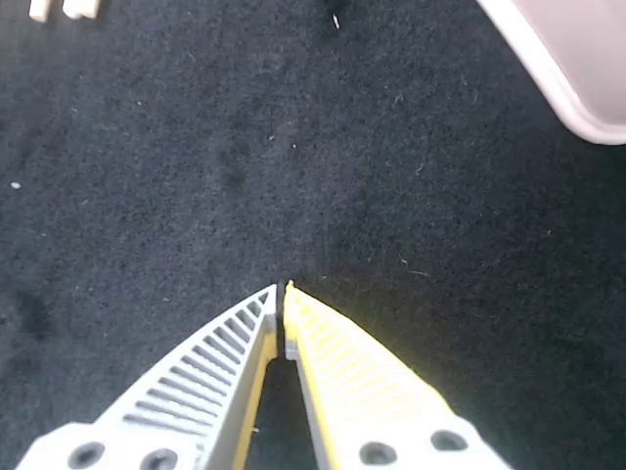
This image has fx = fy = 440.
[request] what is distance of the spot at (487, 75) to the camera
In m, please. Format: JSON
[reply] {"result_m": 0.143}
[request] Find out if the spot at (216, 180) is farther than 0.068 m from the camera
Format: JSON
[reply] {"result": true}
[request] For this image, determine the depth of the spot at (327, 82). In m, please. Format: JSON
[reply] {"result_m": 0.142}
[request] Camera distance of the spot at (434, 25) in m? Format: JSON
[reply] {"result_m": 0.144}
